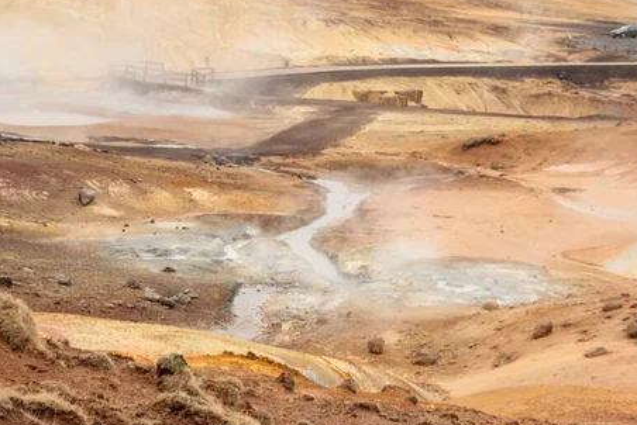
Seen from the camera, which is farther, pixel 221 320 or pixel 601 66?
pixel 601 66

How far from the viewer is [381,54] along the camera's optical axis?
234 ft

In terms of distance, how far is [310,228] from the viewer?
28.7 m

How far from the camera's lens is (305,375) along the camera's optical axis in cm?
1428

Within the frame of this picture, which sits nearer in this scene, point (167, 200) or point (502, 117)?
point (167, 200)

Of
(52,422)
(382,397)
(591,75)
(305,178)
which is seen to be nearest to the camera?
(52,422)

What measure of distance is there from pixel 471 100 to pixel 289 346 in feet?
136

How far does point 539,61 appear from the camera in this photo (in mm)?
75436

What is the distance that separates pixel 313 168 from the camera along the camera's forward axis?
3771cm

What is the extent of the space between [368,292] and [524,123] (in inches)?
1094

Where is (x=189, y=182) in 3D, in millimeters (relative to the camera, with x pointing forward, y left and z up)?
(30883, 3894, 915)

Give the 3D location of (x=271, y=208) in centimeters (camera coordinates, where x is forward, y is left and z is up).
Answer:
(3024, 140, 10)

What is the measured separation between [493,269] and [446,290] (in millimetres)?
2229

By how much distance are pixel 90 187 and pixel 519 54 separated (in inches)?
2253

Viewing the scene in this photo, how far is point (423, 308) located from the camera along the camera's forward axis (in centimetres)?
2166

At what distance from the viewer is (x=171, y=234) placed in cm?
2561

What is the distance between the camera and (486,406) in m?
14.5

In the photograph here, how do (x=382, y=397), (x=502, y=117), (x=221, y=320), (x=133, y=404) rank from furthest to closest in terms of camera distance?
(x=502, y=117), (x=221, y=320), (x=382, y=397), (x=133, y=404)

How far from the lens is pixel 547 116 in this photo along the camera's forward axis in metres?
54.5

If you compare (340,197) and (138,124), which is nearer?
(340,197)

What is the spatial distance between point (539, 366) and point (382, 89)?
4147cm

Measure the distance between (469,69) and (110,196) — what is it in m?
38.5

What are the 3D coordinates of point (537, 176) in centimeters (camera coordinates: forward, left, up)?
(3731, -803, 132)
